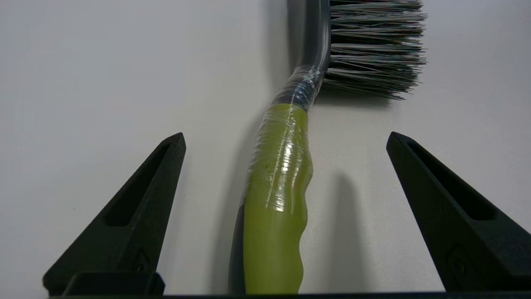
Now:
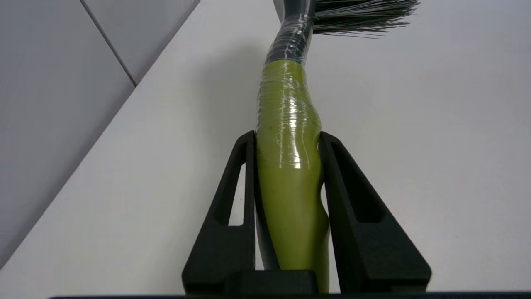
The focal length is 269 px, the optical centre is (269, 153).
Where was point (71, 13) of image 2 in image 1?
out of view
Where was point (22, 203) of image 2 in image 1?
out of view
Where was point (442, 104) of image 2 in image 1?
[437, 60]
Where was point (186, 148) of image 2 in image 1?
[38, 96]
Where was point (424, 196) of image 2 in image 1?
hidden
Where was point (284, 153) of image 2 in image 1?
moved
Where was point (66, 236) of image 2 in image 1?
out of view
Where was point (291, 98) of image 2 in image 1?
moved
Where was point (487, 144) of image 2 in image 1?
[495, 115]
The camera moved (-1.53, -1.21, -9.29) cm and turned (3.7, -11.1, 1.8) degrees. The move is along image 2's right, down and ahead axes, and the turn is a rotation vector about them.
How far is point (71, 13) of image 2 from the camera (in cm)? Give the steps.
Same point in image 1: out of view, so can't triangulate
Depth by eye ≈ 22.2 cm
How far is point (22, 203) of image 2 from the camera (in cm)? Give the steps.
Same point in image 1: out of view, so can't triangulate
Depth by eye ≈ 21.8 cm
